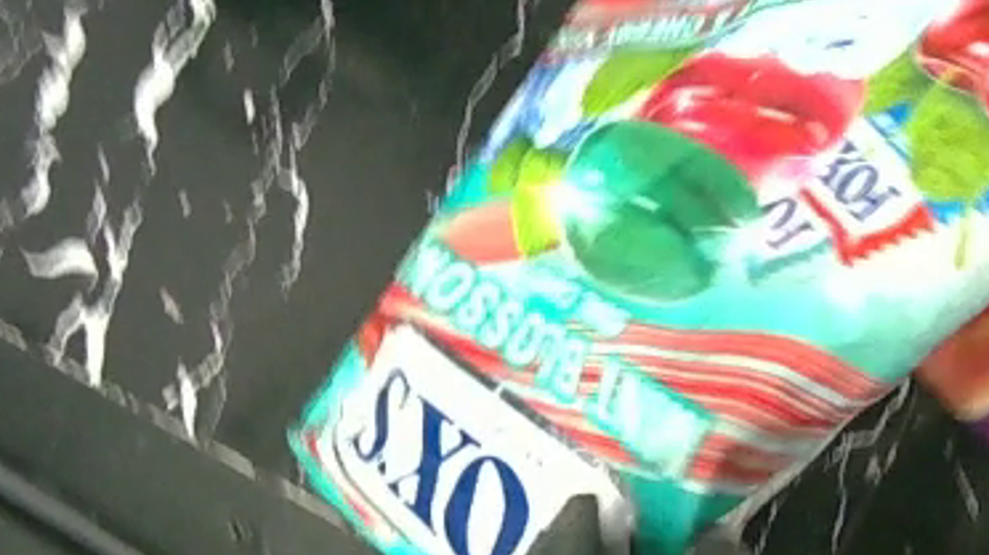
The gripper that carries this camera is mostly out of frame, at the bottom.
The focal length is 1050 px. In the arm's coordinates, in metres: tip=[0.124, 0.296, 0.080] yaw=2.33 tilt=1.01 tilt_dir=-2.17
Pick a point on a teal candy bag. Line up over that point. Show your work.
Teal candy bag: pixel (820, 107)
Going straight down, the gripper lands at: (639, 545)
Error right in the image ~ 0.027 m
Error up in the image ~ 0.062 m
Image right, in the arm's axes = (cos(yaw), sin(yaw)) = (cos(2.33), sin(2.33)) = (-0.688, 0.725)
Image up, in the arm's axes = (-sin(yaw), cos(yaw)) = (-0.725, -0.688)
Move = error right * image right + error up * image up = 0.027 * (-0.688, 0.725) + 0.062 * (-0.725, -0.688) = (-0.064, -0.023) m
Target = tip + move = (0.124, 0.296) + (-0.064, -0.023) = (0.060, 0.273) m
Length of the move = sqrt((-0.064)**2 + (-0.023)**2) = 0.068 m
Lined up before moving (within 0.02 m)? 0.068 >= 0.02, so no
